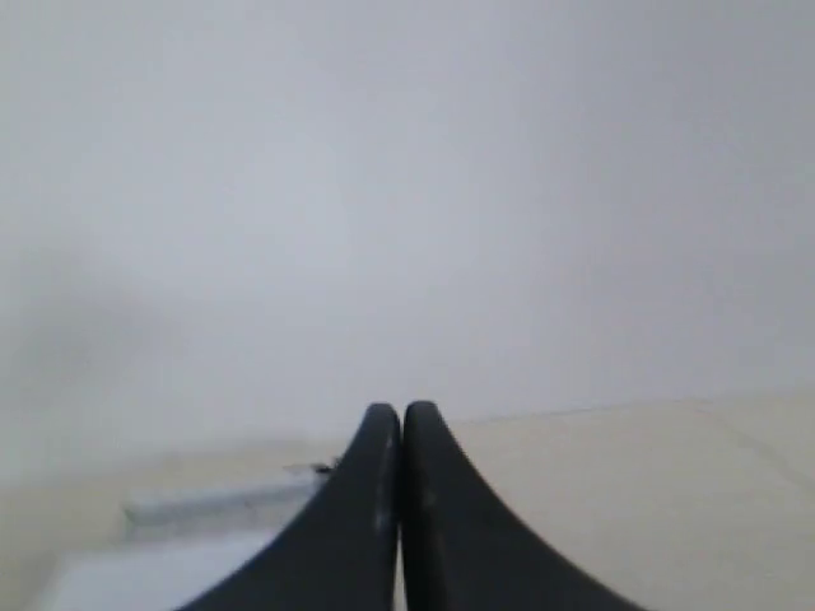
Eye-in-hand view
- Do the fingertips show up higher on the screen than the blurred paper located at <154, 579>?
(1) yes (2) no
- (1)
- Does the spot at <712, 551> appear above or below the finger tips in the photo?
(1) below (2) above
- (1)
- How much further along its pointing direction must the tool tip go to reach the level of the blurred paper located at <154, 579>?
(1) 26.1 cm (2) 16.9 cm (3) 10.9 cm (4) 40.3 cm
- (1)
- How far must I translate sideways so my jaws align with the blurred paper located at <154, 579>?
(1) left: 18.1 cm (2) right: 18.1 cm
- (1)
